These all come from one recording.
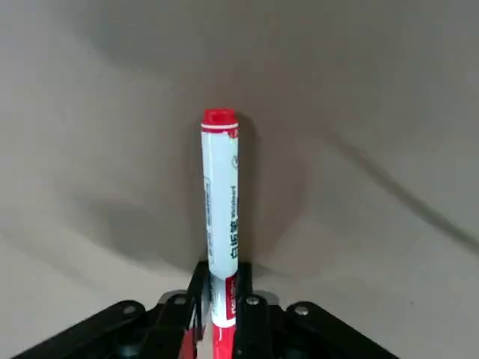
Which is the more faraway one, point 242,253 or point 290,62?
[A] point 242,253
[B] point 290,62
A
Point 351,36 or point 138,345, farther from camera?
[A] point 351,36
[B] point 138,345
A
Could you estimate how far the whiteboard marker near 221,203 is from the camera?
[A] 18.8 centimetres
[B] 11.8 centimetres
B
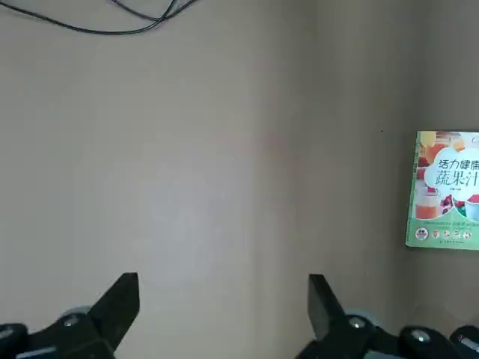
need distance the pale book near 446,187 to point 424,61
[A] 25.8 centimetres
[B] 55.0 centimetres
A
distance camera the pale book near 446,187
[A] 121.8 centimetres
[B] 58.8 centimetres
B
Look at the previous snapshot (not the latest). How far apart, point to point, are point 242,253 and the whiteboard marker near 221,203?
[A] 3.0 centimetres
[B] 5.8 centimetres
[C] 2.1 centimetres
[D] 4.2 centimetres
D
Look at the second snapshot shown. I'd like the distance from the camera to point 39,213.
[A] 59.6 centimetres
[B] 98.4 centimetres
A
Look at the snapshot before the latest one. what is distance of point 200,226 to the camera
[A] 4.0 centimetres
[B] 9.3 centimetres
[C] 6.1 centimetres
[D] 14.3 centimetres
D
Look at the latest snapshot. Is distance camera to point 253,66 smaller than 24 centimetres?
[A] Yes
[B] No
B
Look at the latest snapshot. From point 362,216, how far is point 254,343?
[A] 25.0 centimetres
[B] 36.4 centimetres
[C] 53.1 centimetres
B
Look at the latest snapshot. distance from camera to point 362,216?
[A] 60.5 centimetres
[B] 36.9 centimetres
A
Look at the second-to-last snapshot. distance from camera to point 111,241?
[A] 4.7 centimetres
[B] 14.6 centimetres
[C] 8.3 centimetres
B
